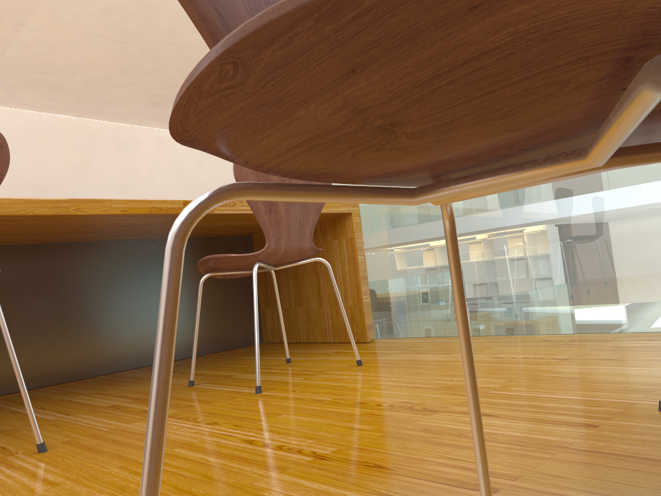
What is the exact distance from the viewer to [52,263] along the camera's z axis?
2357mm

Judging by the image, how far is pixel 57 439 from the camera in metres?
1.34

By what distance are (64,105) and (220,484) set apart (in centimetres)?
783

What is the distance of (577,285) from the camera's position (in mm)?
2038

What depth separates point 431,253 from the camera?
242 centimetres

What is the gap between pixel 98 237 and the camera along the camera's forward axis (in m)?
2.37

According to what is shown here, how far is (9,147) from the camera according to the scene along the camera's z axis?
750cm

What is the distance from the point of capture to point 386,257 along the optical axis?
8.43ft

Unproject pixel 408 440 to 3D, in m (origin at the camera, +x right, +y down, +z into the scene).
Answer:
(0.13, 0.33, 1.01)

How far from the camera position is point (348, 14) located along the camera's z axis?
0.69 ft

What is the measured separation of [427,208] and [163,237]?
1182 mm

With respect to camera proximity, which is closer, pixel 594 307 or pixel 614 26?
pixel 614 26

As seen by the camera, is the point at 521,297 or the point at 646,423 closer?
the point at 646,423

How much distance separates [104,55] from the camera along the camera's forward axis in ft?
21.2

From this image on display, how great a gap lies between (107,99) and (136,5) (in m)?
2.36

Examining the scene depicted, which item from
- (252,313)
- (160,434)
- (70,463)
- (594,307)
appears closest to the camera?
(160,434)

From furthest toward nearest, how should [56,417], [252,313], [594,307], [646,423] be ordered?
[252,313] > [594,307] > [56,417] > [646,423]

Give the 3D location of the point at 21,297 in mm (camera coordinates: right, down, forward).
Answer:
(-1182, 187, 2265)

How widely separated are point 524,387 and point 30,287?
6.15ft

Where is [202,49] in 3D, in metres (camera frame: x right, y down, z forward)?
(-1.42, -2.22, 6.59)

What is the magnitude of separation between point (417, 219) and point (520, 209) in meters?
0.45

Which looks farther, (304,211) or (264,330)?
(264,330)

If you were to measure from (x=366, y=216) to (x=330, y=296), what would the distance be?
1.29 feet
